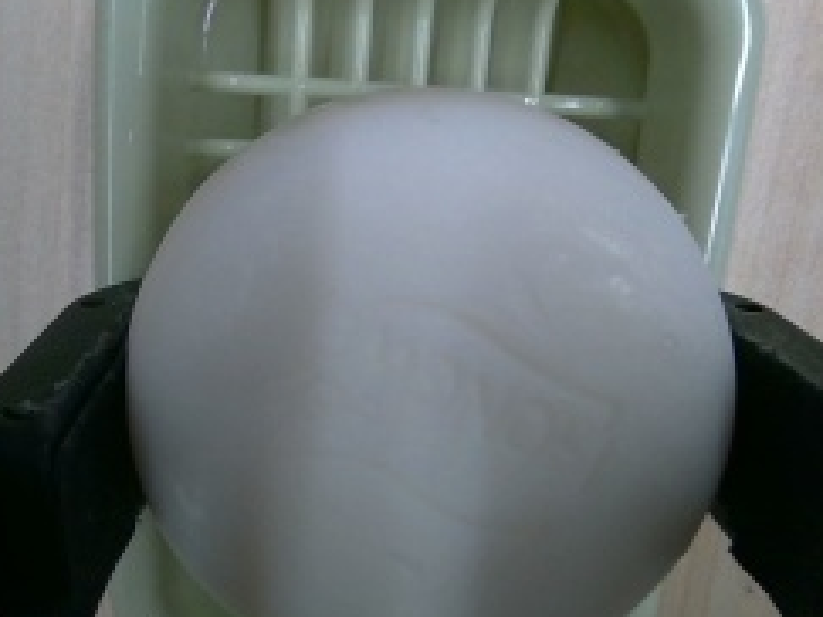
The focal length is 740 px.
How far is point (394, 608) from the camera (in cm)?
7.3
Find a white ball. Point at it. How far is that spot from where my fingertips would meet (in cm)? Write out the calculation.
Where the fingertips would meet: at (408, 330), depth ~ 11.4 cm
White ball: at (431, 371), depth ~ 6.8 cm
Forward = object depth - fingertip depth = 6.8 - 11.4 = -4.6 cm
Right of the fingertips ~ -0.2 cm
Down from the fingertips ~ 0.1 cm
Distance = sqrt(forward**2 + right**2 + down**2) = sqrt((-4.6)**2 + (-0.2)**2 + 0.1**2) = 4.6 cm
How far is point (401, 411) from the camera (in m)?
0.069
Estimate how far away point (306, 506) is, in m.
0.072
